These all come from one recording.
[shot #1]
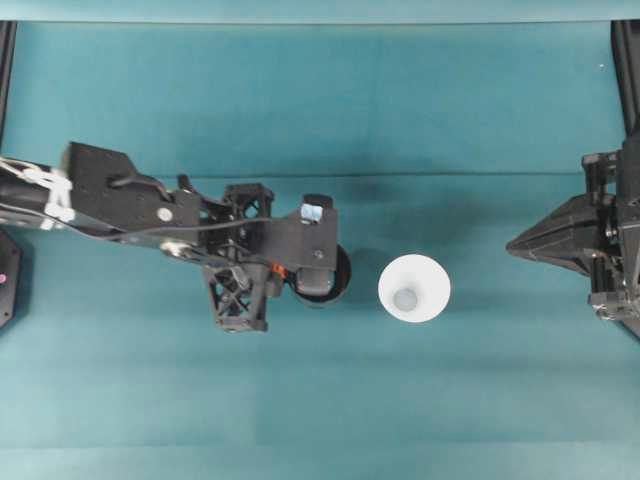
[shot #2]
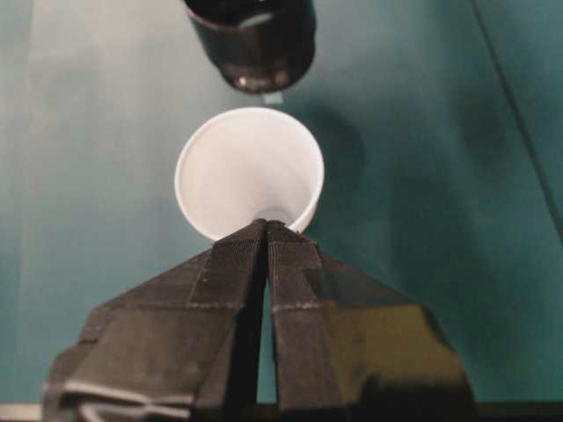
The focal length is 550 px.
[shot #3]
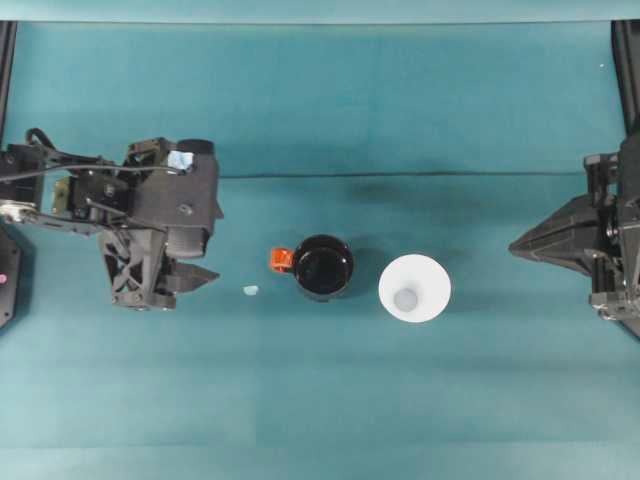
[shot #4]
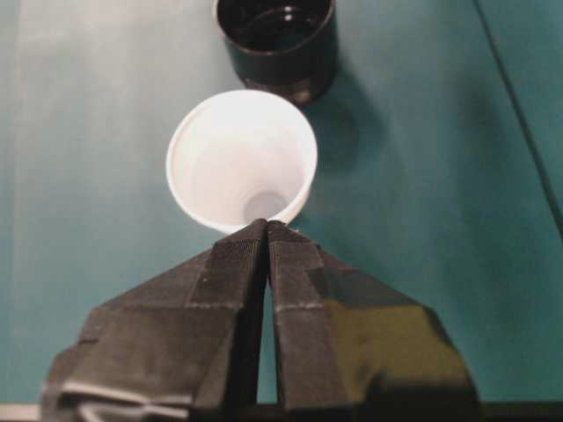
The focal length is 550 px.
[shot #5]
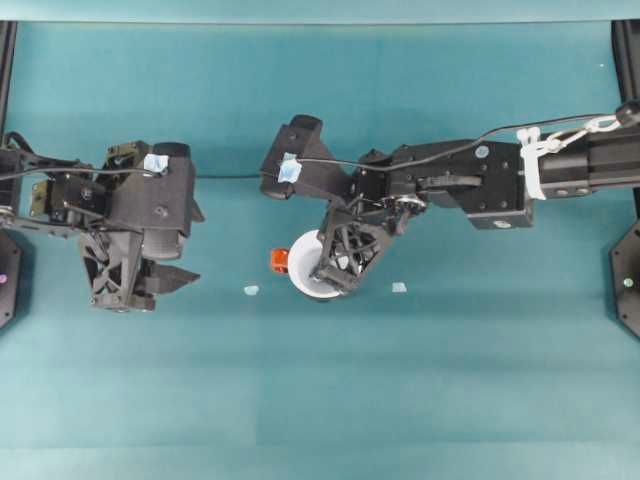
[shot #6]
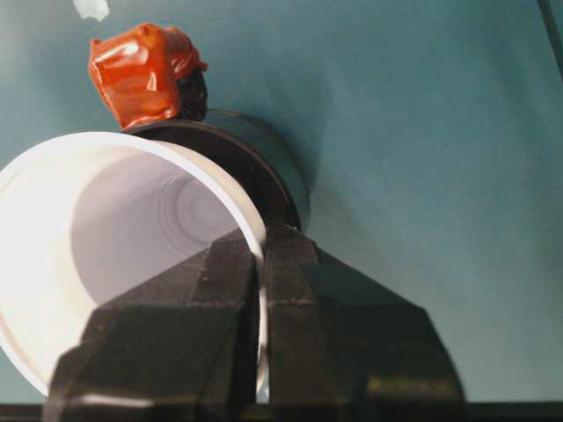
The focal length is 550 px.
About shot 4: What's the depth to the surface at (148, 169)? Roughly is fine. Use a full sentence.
Measured from the camera, the surface at (148, 169) is 37 cm away.
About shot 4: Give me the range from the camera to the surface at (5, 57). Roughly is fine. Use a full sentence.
The camera is separated from the surface at (5, 57) by 42 cm.
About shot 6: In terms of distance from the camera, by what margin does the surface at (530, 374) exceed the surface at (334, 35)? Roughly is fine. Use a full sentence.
Relative to the camera, the surface at (530, 374) is deeper than the surface at (334, 35) by 4 cm.
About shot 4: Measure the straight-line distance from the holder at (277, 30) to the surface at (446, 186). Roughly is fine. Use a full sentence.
The direct distance between the holder at (277, 30) and the surface at (446, 186) works out to 16 cm.
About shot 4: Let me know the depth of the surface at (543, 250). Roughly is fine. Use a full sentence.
From where the picture was taken, the surface at (543, 250) is about 32 cm away.
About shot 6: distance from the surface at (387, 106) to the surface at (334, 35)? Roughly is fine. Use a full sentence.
A straight line from the surface at (387, 106) to the surface at (334, 35) would be 3 cm long.
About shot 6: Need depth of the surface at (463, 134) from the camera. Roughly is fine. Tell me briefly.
The depth of the surface at (463, 134) is 21 cm.
